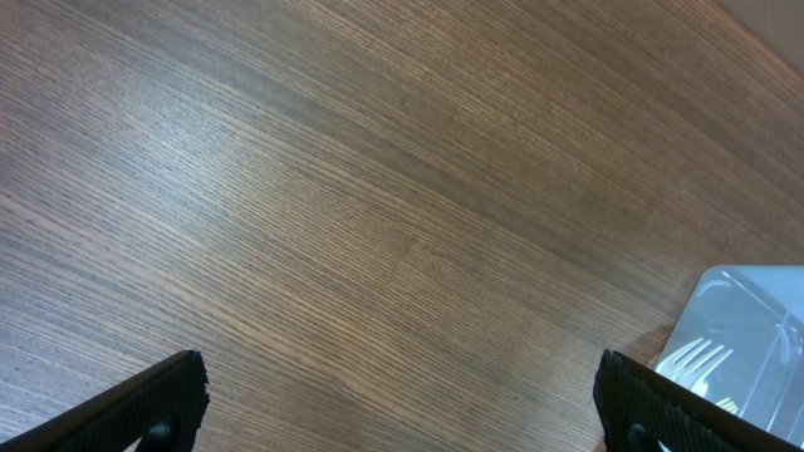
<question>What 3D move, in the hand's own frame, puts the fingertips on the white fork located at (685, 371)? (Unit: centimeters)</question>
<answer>Right by 20.4 cm, down by 14.9 cm, forward by 14.6 cm.</answer>
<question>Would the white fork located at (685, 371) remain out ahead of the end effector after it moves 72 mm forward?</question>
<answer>Yes.</answer>
